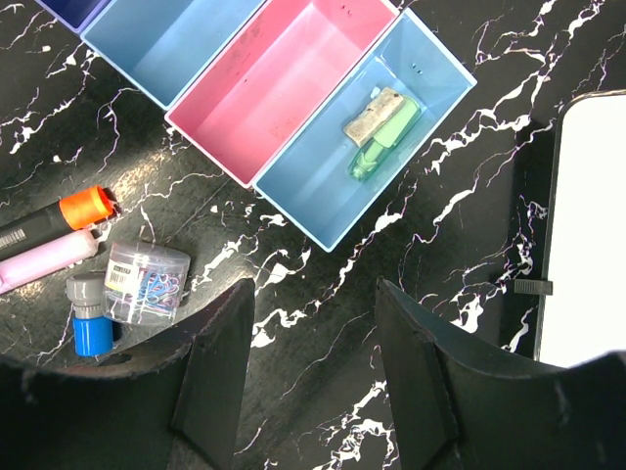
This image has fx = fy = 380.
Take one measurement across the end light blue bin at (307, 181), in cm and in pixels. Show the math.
Real size ~ 17.8 cm
Edges: (290, 218), (442, 45)
Size in the image = sqrt((442 - 290)**2 + (218 - 45)**2) = 230 px
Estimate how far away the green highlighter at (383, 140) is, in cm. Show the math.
Real size ~ 8.5 cm
Edges: (354, 178), (415, 102)
Size in the image = sqrt((415 - 354)**2 + (178 - 102)**2) = 97 px
Depth = focal length * real size / size in the image = 380 * 8.5 / 97 = 33.3 cm
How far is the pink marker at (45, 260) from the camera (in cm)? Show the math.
Real size ~ 2.4 cm
Edges: (39, 245), (50, 273)
Size in the image = sqrt((50 - 39)**2 + (273 - 245)**2) = 30 px
Depth = focal length * real size / size in the image = 380 * 2.4 / 30 = 30.4 cm
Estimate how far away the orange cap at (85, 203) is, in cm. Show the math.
Real size ~ 2.7 cm
Edges: (81, 192), (93, 222)
Size in the image = sqrt((93 - 81)**2 + (222 - 192)**2) = 32 px
Depth = focal length * real size / size in the image = 380 * 2.7 / 32 = 32.1 cm
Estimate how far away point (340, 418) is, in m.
0.360
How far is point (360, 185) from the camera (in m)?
0.344
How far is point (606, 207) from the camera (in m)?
0.320
